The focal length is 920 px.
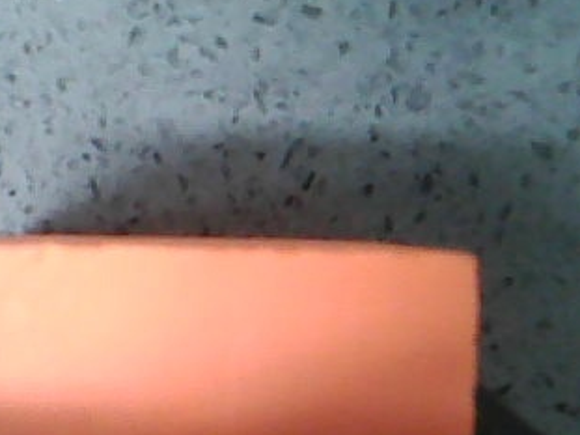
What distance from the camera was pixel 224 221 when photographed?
0.154m

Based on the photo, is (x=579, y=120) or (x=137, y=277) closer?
(x=137, y=277)

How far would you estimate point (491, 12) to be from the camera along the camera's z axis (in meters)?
0.159

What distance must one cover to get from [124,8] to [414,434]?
9.2 centimetres

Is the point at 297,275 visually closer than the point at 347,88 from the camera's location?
Yes

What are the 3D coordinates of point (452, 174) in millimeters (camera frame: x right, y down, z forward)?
(27, -7, 157)

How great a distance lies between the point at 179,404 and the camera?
0.088 metres

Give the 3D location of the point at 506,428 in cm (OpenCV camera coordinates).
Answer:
(2.1, 2.1, 9.5)

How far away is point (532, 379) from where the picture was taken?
0.158 meters

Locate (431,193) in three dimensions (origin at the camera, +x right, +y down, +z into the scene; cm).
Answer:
(2.3, -0.4, 15.7)

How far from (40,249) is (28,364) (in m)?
0.011

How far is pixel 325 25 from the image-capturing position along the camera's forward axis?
156mm

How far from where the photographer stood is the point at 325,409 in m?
0.091

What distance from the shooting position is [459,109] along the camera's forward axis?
0.158 metres

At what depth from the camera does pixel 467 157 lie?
0.158 metres

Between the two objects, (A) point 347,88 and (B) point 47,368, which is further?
(A) point 347,88

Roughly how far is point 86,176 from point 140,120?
0.013 metres

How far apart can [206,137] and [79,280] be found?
0.070 m

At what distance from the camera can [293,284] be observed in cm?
9.0

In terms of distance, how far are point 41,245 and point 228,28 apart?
3.02 inches
